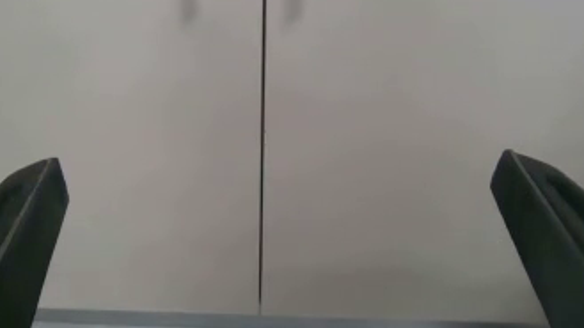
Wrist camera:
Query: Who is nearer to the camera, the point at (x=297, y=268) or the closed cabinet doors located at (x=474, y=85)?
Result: closed cabinet doors located at (x=474, y=85)
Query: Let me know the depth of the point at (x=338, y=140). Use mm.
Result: 503
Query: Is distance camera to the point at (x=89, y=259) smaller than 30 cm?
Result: no
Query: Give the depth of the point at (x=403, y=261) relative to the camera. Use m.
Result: 0.607
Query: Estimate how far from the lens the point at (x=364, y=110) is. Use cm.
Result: 48.4
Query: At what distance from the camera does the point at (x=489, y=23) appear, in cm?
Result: 44.2
